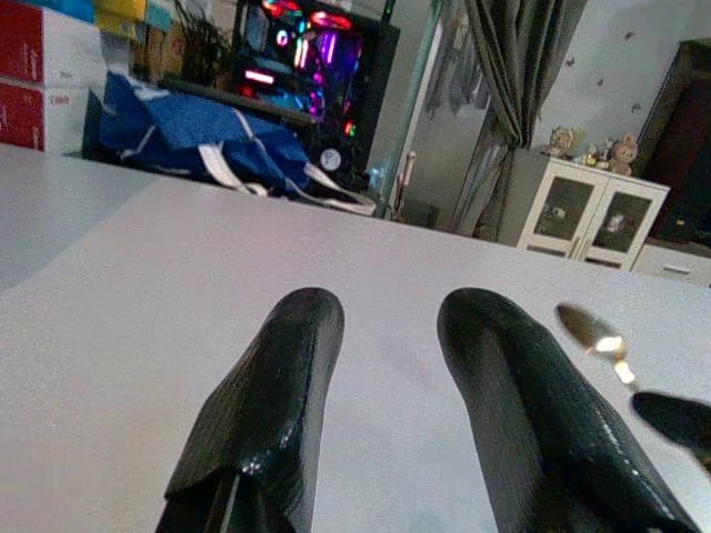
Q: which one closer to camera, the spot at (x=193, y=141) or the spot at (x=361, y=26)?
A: spot at (x=193, y=141)
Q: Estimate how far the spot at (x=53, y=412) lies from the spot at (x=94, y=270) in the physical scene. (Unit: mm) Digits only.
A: 167
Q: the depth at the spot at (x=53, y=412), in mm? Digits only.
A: 225
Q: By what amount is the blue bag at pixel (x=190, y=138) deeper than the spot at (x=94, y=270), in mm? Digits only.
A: 368
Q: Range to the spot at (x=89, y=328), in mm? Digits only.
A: 292
